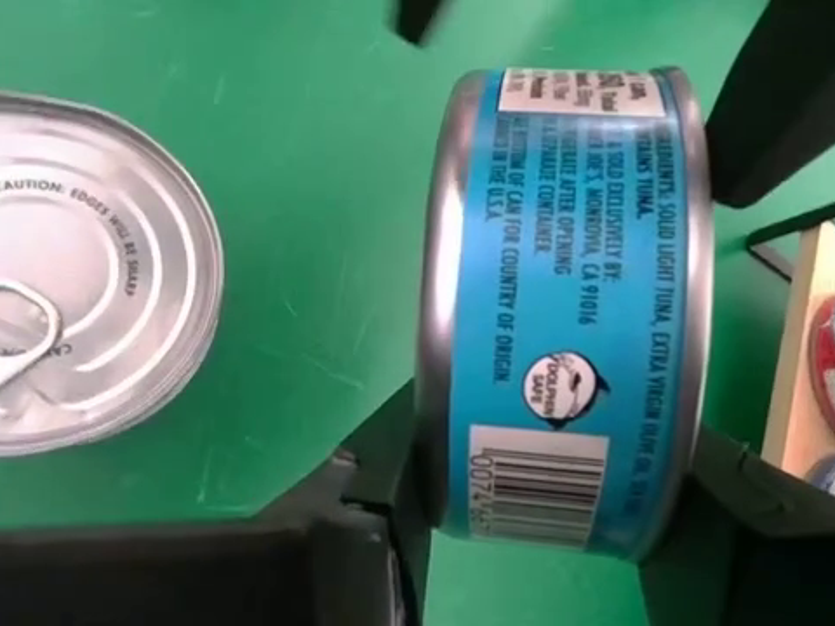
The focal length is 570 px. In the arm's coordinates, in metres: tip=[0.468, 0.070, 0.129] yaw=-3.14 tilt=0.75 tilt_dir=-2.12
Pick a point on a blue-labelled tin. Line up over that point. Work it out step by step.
Blue-labelled tin: pixel (566, 284)
Spot straight below the gripper: (518, 408)
Error right in the picture ≈ -0.019 m (as if seen from straight overhead; perspective puts the point's pixel right of the landing spot)
Error up in the picture ≈ 0.010 m
Picture right, in the arm's axes = (cos(yaw), sin(yaw)) = (cos(-3.14), sin(-3.14)) = (-1.000, -0.002)
Picture up, in the arm's axes = (-sin(yaw), cos(yaw)) = (0.002, -1.000)
Move = error right · picture right + error up · picture up = -0.019 · (-1.000, -0.002) + 0.010 · (0.002, -1.000) = (0.019, -0.010) m
Target = tip + move = (0.468, 0.070) + (0.019, -0.010) = (0.487, 0.060) m
Distance to move = √(0.019² + (-0.010)²) = 0.021 m
Lined up already (within 0.02 m)? 0.021 ≥ 0.02, so no
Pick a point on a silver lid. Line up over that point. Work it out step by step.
Silver lid: pixel (65, 228)
Spot straight below the gripper: (518, 408)
Error right in the picture ≈ -0.089 m
Error up in the picture ≈ 0.044 m
Picture right, in the arm's axes = (cos(yaw), sin(yaw)) = (cos(-3.14), sin(-3.14)) = (-1.000, -0.002)
Picture up, in the arm's axes = (-sin(yaw), cos(yaw)) = (0.002, -1.000)
Move = error right · picture right + error up · picture up = -0.089 · (-1.000, -0.002) + 0.044 · (0.002, -1.000) = (0.089, -0.044) m
Target = tip + move = (0.468, 0.070) + (0.089, -0.044) = (0.557, 0.026) m
Distance to move = √(0.089² + (-0.044)²) = 0.099 m
Lined up already (within 0.02 m)? 0.099 ≥ 0.02, so no
